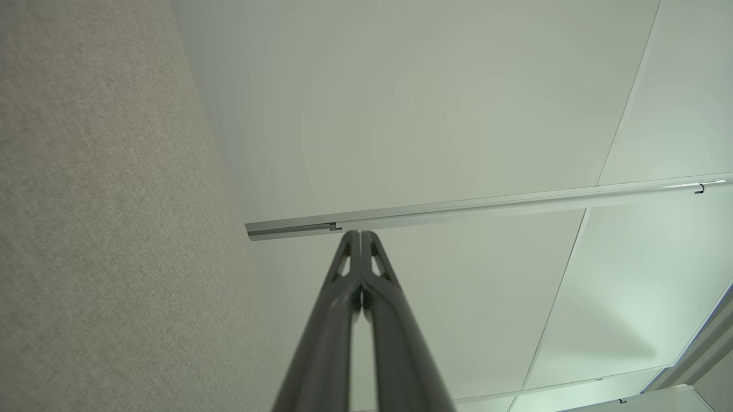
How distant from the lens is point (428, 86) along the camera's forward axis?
61.6cm

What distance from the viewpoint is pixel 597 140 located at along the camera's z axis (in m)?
0.712

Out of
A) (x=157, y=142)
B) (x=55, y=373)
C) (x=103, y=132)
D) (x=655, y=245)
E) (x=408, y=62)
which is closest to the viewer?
(x=55, y=373)

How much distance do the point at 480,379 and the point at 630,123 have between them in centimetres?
112.8

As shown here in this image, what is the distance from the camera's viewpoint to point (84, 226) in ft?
0.537

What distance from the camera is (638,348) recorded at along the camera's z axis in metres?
1.226

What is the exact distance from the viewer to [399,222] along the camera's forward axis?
798 mm

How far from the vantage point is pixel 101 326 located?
0.166 metres

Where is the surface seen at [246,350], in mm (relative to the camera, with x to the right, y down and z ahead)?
(-157, 178, 368)

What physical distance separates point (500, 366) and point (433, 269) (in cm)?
69.9

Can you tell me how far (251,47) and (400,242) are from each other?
60.0 cm

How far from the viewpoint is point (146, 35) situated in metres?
0.252

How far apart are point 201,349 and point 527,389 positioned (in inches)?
62.20

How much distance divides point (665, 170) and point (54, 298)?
1.221 meters

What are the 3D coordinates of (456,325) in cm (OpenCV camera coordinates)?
(33.7, 40.4, 103.6)

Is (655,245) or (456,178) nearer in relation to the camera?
(456,178)

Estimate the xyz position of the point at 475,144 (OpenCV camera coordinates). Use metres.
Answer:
(0.271, -0.177, 0.691)

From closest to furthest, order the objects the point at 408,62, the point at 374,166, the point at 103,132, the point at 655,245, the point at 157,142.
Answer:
the point at 103,132 → the point at 157,142 → the point at 408,62 → the point at 374,166 → the point at 655,245

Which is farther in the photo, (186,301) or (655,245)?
(655,245)

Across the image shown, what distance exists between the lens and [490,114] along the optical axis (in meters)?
0.657

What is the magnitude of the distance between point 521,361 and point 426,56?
1.275 metres

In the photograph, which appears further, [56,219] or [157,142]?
[157,142]

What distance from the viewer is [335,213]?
2.507ft
